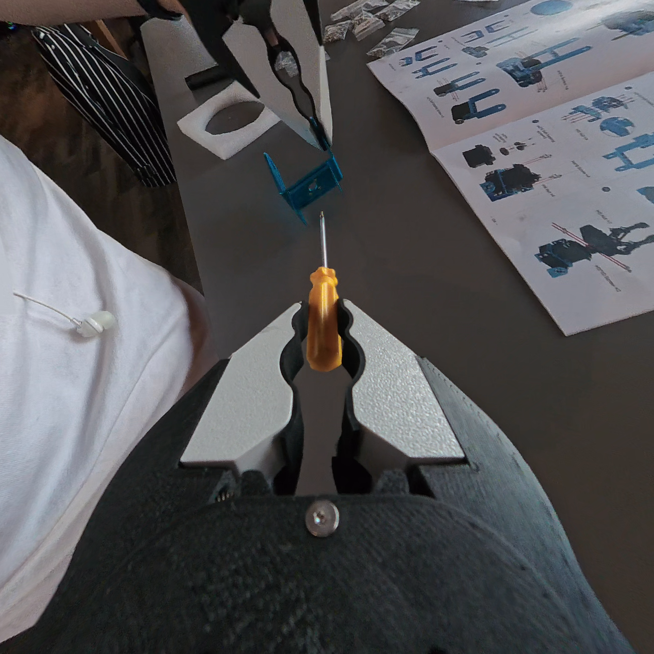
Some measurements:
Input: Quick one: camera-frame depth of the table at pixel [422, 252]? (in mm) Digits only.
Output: 226
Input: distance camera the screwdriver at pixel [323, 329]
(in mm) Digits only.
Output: 140
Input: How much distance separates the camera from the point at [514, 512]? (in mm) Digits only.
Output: 54
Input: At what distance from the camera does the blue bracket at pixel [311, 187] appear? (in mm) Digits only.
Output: 245
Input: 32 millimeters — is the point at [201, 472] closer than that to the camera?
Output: No.
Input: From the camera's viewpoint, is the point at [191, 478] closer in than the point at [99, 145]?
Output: Yes.
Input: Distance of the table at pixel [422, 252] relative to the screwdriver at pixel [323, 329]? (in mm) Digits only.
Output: 133
